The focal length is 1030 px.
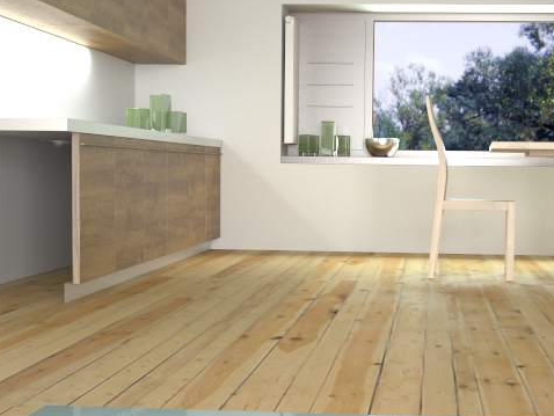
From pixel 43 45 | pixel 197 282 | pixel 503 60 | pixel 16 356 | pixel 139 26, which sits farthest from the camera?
pixel 503 60

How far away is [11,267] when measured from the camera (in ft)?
17.9

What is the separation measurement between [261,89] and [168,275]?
220 centimetres

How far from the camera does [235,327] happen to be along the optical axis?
3916 millimetres

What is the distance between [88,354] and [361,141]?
4.73 metres

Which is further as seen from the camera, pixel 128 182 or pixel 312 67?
pixel 312 67

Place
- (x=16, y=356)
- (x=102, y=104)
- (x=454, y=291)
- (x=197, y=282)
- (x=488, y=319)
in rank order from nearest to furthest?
1. (x=16, y=356)
2. (x=488, y=319)
3. (x=454, y=291)
4. (x=197, y=282)
5. (x=102, y=104)

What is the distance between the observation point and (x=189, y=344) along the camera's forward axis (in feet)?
11.6

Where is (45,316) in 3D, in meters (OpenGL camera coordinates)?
(-0.92, -0.44, -4.17)

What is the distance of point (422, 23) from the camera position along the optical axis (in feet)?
25.5

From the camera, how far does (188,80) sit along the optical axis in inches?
300

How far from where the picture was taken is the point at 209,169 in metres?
7.21

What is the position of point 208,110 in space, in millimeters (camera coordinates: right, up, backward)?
(-499, 709, -7599)

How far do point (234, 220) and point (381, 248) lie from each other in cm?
110

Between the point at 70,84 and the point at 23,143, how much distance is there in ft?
2.67

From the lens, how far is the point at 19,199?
554 centimetres

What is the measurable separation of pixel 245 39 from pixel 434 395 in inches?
203

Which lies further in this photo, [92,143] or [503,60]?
[503,60]

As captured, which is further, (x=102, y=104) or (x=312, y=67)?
(x=312, y=67)

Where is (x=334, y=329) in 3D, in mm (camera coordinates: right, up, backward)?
(217, -460, -3863)

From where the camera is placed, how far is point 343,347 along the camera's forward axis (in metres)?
3.49

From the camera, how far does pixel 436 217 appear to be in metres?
5.68

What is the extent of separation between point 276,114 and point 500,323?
3.80m
